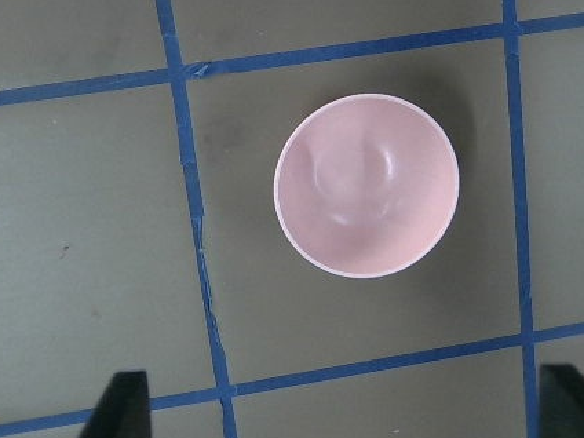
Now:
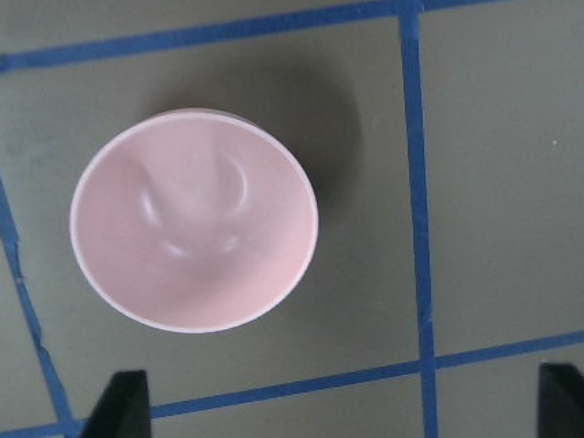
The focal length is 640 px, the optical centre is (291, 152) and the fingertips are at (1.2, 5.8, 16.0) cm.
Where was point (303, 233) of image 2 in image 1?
[443, 204]
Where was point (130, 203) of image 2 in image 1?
[305, 177]
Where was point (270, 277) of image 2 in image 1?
[414, 239]
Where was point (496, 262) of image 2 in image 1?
[582, 245]
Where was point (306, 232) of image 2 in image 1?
[445, 202]
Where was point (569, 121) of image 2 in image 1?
out of view
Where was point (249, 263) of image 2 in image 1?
[391, 232]
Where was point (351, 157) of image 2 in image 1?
[467, 151]
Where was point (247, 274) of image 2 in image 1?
[389, 241]
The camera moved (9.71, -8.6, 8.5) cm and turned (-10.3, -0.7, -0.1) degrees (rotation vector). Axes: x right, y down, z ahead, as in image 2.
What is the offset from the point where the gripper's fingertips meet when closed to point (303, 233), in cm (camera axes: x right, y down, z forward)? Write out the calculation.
Same point in image 1: (443, 204)
Lens distortion: small
Without the rotation = (443, 204) rotated by (10.3, 0.7, 0.1) degrees = (452, 89)
Parallax in x = 452 - 303 = 149 px
Pixels from centre = 452 - 291 = 161 px
Depth = (focal length * move right - pixels from centre * move ahead) / parallax = (640 * 9.71 - 161 * 8.5) / 149 = (6214.4 - 1368.5) / 149 = 4845.9 / 149 = 32.5 cm
Right of the camera = (x - centre x) * depth / focal length = (303 - 291) * 32.5 / 640 = 0.6 cm
Down from the camera = (y - centre y) * depth / focal length = (233 - 152) * 32.5 / 640 = 4.1 cm
From the fingertips = (right, down, depth) - fingertips = (0.6, 4.1, 32.5) - (1.2, 5.8, 16.0) = (-0.6, -1.7, 16.5) cm
Would the fingertips close on that exact spot? no
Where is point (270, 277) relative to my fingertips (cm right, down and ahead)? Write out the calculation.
Same point in image 1: (414, 239)
Lens distortion: small
Without the rotation = (414, 239) rotated by (10.3, 0.7, 0.1) degrees = (421, 124)
Parallax in y = 124 - 277 = -153 px
Pixels from centre = 124 - 152 = -28 px
Depth = (focal length * move down - pixels from centre * move ahead) / parallax = (640 * (-8.6) - (-28) * 8.5) / (-153) = (-5504 - (-238)) / (-153) = -5266 / (-153) = 34.4 cm
Right of the camera = (x - centre x) * depth / focal length = (270 - 291) * 34.4 / 640 = -1.1 cm
Down from the camera = (y - centre y) * depth / focal length = (277 - 152) * 34.4 / 640 = 6.7 cm
From the fingertips = (right, down, depth) - fingertips = (-1.1, 6.7, 34.4) - (1.2, 5.8, 16.0) = (-2.3, 0.9, 18.4) cm
Would the fingertips close on that exact spot? no
